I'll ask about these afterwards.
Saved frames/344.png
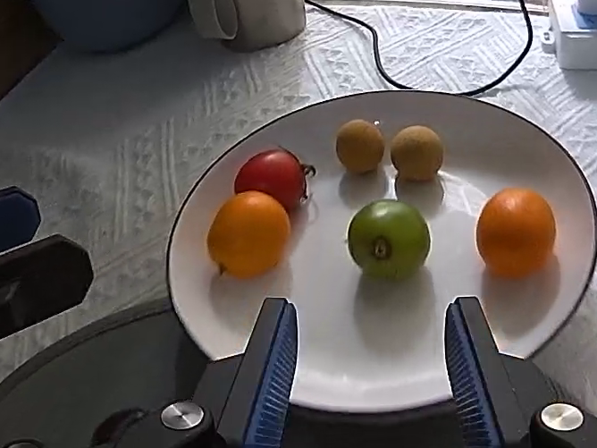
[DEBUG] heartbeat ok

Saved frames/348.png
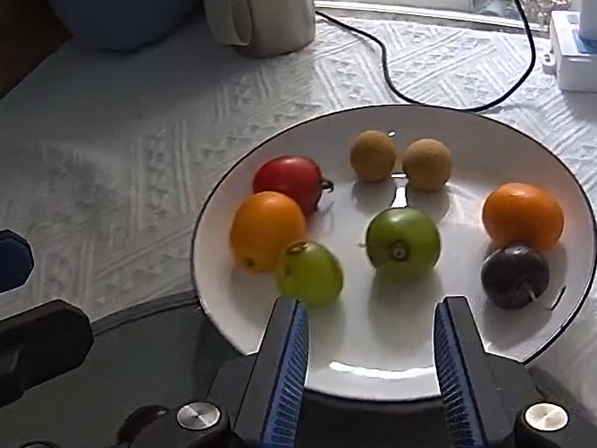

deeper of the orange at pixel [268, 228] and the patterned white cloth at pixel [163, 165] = The patterned white cloth
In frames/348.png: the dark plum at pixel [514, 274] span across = 2.8 cm
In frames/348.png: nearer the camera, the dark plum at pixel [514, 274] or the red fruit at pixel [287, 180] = The dark plum
